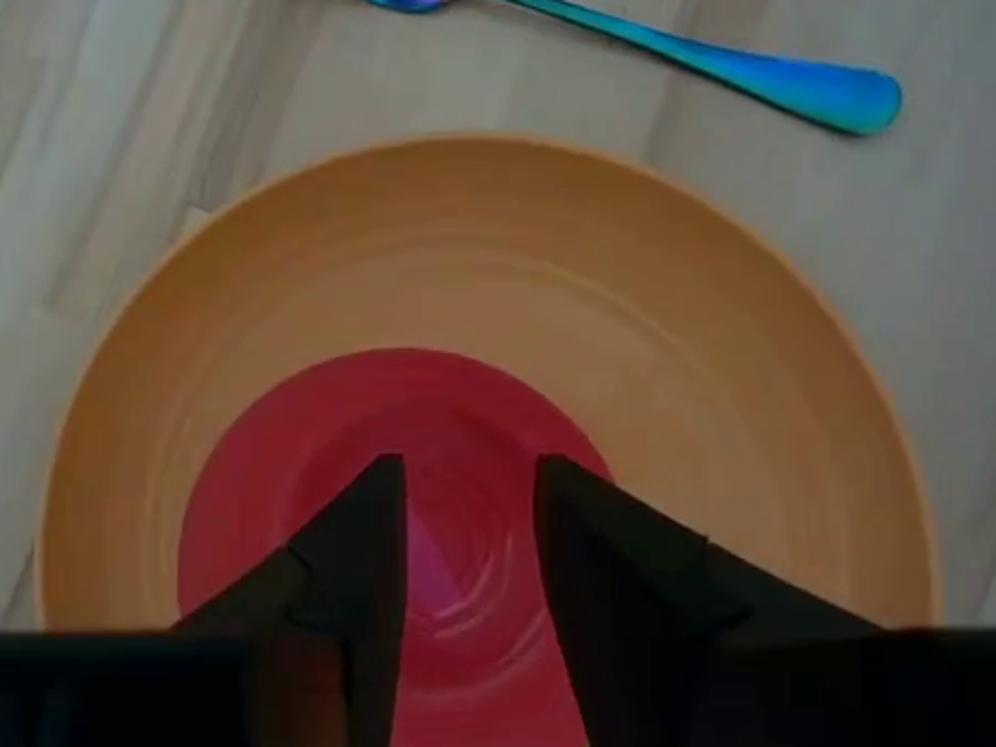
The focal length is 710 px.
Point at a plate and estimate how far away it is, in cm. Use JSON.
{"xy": [476, 303], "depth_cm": 22.0}
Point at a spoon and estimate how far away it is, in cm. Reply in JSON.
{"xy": [846, 99], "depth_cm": 21.0}
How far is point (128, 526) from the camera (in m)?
0.221
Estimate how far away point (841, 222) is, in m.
0.213
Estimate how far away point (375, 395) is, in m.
0.225
